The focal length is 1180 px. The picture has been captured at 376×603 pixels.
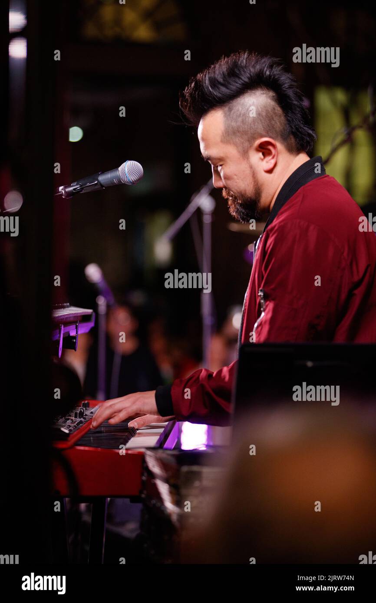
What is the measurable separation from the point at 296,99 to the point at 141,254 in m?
15.1

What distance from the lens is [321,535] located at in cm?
284

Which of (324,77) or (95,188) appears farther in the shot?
(324,77)

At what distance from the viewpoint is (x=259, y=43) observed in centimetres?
1449

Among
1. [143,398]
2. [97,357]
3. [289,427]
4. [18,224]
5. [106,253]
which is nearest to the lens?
[18,224]

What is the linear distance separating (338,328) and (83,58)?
12085 millimetres

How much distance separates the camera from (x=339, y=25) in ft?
47.1

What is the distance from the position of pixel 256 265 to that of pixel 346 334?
0.35 m

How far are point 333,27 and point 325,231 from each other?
1161 centimetres

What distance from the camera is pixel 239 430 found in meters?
2.74

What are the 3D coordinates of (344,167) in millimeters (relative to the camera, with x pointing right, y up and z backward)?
(1921, 1648, -14484)

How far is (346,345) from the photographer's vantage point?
2.68m

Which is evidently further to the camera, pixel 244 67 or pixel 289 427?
pixel 244 67

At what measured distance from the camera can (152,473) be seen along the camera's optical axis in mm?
3070

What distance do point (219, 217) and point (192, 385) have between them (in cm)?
1175

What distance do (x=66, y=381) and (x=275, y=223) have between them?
3.78 ft

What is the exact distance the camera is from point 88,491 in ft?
10.5

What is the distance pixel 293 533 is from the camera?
111 inches

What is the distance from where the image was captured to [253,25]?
1448 centimetres

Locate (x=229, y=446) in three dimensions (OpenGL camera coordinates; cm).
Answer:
(10, -35, -283)

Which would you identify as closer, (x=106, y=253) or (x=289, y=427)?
(x=289, y=427)

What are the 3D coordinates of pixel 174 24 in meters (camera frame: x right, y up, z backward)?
(-0.17, 3.51, -14.91)

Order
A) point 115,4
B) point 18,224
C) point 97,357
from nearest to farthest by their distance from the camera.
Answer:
1. point 18,224
2. point 97,357
3. point 115,4
